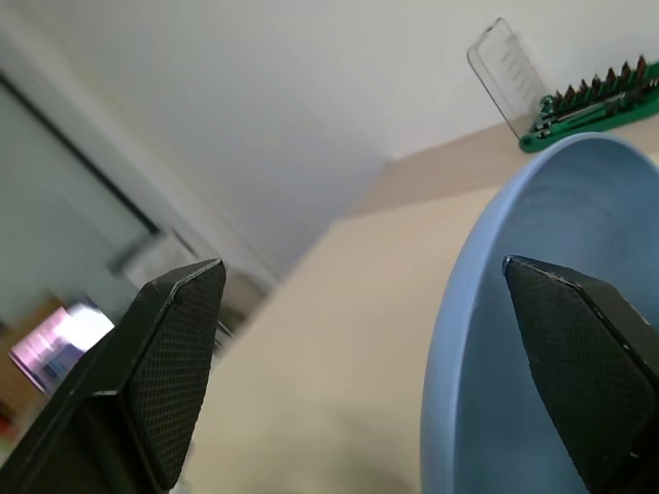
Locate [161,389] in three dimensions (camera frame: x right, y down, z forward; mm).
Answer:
(-27, 23, 65)

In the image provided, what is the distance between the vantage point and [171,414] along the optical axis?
0.225 feet

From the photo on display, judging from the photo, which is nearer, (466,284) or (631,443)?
(631,443)

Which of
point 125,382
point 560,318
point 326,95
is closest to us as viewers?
point 125,382

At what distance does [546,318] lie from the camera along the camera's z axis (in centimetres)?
8.3

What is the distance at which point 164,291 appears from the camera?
0.07 meters

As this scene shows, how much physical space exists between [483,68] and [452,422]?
0.61m

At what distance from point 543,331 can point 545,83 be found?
650mm

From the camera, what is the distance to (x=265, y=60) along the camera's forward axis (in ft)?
2.84

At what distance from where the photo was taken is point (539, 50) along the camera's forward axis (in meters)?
0.58

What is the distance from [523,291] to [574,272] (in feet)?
0.04

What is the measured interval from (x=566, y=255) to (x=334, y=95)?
0.76 m

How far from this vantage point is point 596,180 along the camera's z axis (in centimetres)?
14.6

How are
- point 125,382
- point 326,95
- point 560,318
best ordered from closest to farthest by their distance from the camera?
point 125,382 < point 560,318 < point 326,95

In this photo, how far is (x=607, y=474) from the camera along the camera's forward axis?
0.07m

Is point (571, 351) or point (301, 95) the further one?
point (301, 95)

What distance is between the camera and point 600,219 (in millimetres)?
150

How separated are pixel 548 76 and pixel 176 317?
0.69 metres

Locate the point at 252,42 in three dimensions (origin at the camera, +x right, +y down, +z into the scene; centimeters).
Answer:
(-15.1, -43.0, 84.9)

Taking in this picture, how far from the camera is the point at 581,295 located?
72mm

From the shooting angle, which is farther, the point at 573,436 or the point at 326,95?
the point at 326,95

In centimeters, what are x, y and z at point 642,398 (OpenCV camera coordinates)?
(4.7, 2.3, 6.0)

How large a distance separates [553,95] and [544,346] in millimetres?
649
